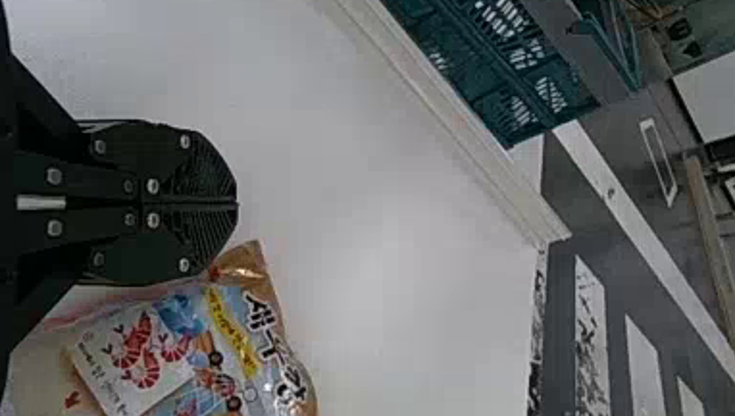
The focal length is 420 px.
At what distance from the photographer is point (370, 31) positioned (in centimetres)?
37.8

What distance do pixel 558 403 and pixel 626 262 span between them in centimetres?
176.1

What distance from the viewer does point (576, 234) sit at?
2.662m

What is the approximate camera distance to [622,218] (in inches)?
136.55

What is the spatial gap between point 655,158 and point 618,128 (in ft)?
4.344

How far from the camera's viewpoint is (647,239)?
12.543ft

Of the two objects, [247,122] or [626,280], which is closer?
[247,122]

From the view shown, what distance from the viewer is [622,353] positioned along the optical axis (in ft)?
8.582

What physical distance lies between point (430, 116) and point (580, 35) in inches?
6.11

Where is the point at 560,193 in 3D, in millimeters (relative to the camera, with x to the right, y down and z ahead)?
(1246, -94, 2689)

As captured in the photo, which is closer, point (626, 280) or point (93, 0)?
point (93, 0)

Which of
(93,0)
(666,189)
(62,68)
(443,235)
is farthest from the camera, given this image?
(666,189)

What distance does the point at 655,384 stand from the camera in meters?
2.867

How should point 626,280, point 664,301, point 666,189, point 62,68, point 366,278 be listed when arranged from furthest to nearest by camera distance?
point 666,189, point 664,301, point 626,280, point 366,278, point 62,68

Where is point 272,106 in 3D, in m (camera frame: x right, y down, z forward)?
(-0.067, -0.071, 0.292)

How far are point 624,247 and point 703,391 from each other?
5.139ft

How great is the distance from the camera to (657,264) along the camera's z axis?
381.2 cm

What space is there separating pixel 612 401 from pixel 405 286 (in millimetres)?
2598

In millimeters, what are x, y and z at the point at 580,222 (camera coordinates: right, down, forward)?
(1414, 95, 2777)

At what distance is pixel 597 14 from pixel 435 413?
48.2cm

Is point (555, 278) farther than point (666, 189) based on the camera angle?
No

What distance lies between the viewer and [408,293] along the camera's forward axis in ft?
1.099

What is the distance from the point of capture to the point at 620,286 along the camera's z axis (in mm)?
2956
